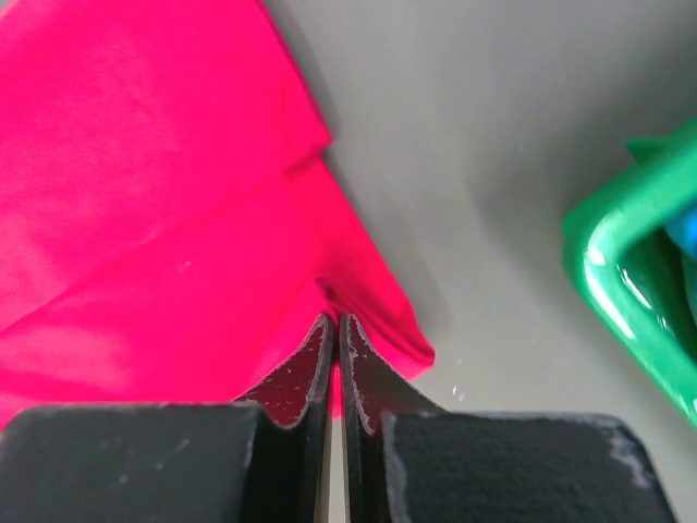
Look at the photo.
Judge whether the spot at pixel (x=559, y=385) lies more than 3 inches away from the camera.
yes
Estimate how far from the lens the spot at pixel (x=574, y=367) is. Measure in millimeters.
190 millimeters
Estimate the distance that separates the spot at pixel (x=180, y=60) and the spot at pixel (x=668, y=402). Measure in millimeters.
258 millimeters
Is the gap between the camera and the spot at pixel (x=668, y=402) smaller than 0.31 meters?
yes
